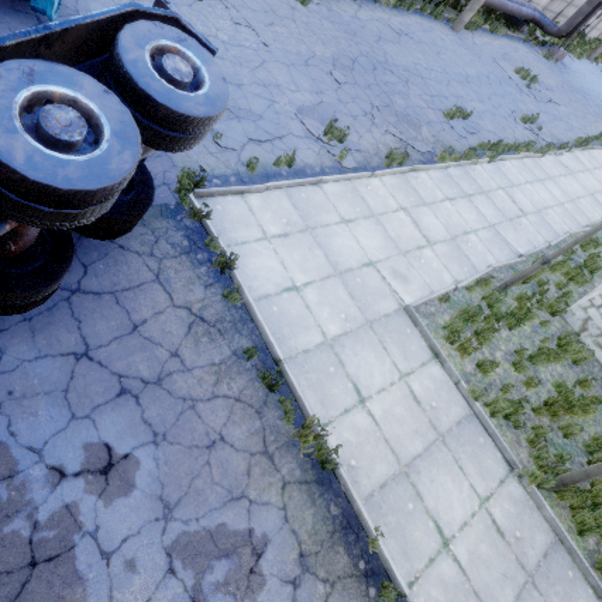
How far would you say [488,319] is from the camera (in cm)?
940

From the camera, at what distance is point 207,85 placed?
14.7 feet

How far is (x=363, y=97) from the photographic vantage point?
12.2 meters

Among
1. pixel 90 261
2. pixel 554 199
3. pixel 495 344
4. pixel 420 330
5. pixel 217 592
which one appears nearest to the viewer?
pixel 217 592

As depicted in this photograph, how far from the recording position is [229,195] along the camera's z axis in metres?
7.68

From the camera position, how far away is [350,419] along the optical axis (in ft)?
22.1

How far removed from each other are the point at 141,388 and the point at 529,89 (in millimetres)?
23037

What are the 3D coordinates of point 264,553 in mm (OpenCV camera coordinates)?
(-429, 2691, 5298)

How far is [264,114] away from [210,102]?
5437mm

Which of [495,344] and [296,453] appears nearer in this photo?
[296,453]

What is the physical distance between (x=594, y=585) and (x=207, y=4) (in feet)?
45.4

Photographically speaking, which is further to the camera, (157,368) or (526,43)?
(526,43)

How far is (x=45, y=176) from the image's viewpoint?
2989 millimetres

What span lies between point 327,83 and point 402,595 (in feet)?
35.8

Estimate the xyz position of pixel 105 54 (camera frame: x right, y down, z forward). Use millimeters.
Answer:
(-2183, -2744, 4543)

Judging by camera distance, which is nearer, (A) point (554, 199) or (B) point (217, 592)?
(B) point (217, 592)

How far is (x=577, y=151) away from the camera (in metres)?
19.2

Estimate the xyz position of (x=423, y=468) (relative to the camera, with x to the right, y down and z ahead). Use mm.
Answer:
(1709, 2329, 6989)

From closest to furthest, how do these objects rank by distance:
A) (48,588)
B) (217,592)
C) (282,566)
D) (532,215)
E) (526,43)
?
(48,588)
(217,592)
(282,566)
(532,215)
(526,43)

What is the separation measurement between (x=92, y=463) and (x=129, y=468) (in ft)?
1.26

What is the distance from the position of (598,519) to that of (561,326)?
430 cm

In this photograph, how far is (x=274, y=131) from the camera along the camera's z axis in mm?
9215

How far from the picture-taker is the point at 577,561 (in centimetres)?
757
